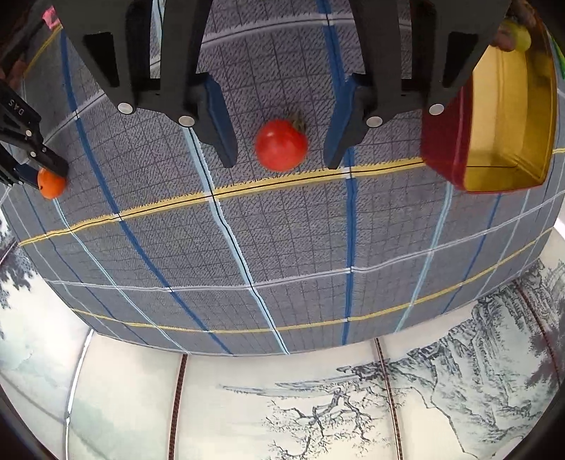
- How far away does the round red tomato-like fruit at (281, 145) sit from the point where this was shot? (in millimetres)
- approximately 114 millimeters
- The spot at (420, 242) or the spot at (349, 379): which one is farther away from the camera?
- the spot at (349, 379)
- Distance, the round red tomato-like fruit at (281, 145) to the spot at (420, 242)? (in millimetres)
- approximately 178 millimeters
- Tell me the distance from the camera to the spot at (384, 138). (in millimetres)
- approximately 134 millimeters
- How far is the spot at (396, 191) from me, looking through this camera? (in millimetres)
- approximately 159 millimeters
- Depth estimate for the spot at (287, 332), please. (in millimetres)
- approximately 289 millimeters
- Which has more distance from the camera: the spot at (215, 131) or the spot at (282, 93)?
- the spot at (282, 93)
